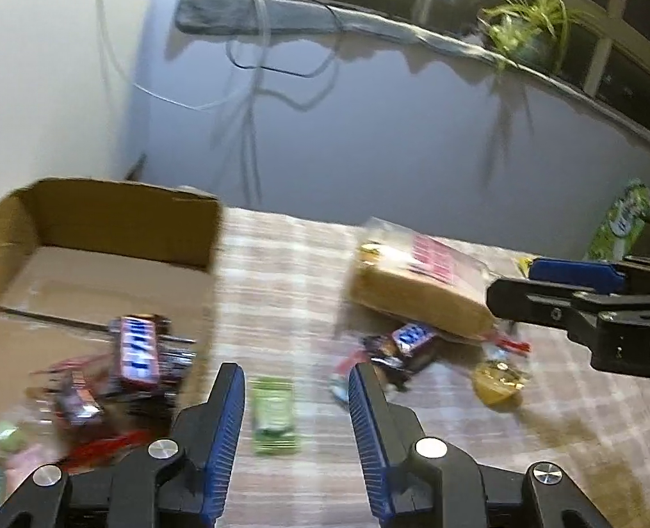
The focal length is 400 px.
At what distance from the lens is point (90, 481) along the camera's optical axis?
0.209 feet

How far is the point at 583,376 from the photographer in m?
0.285

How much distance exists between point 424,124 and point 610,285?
609mm

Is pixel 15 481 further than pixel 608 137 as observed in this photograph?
No

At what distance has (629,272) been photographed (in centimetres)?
16.7

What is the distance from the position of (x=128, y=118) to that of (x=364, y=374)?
0.626 m

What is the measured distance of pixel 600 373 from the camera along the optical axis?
28.9 cm

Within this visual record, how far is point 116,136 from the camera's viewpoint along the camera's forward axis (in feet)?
1.752

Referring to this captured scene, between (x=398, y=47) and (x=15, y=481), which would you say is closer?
(x=15, y=481)

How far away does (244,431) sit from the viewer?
0.196m

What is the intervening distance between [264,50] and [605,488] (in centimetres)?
73.9

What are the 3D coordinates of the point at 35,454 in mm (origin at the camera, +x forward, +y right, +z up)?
(142, -145, -97)

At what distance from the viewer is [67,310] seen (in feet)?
0.722

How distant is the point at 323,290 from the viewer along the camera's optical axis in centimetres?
30.0

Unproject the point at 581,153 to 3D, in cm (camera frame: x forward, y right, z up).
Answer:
(75.8, 60.4, 26.0)

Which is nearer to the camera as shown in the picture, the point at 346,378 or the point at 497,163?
the point at 346,378

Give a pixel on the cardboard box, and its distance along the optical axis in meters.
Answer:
(118, 226), 0.263 meters

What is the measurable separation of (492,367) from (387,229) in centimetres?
12.8
